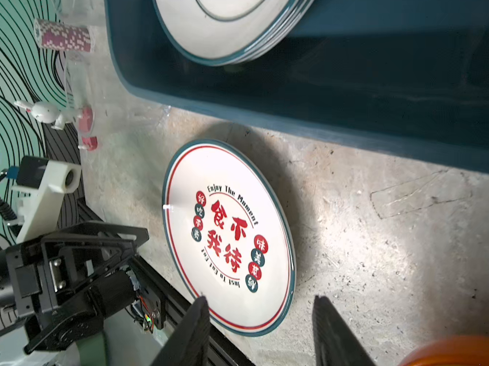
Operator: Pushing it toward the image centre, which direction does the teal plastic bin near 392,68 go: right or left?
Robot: left
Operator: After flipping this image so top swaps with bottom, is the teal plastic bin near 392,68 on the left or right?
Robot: right
